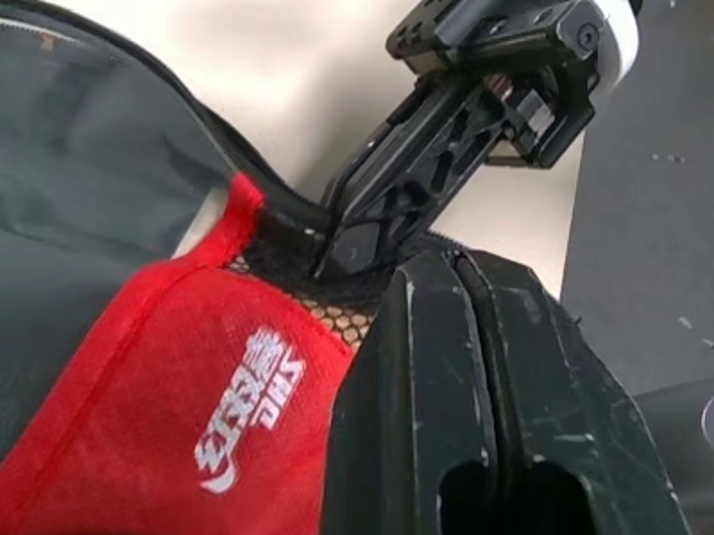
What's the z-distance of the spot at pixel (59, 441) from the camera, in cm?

About 15.5 cm.

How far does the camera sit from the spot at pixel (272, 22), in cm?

31.7 cm.

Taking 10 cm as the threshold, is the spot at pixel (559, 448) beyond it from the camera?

Nope

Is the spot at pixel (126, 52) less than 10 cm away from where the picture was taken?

Nope

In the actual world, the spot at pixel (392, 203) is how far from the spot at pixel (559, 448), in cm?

Approximately 13.7 cm.

